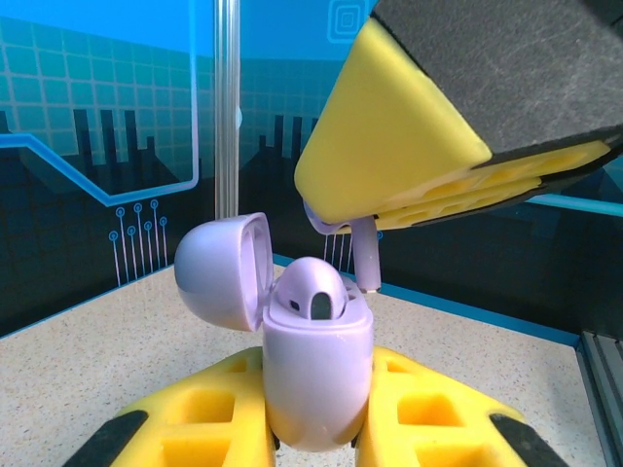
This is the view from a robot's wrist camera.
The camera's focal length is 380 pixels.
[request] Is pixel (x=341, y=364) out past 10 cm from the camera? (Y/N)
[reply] N
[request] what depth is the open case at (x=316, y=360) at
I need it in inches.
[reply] Approximately 2.4 in
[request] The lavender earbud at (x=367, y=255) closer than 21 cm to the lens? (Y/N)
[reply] Y
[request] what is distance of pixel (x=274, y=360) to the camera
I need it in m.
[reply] Approximately 0.063 m
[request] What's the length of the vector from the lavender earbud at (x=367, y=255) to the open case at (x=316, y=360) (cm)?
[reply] Approximately 3.5 cm
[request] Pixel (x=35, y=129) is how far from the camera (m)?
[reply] Approximately 0.517 m
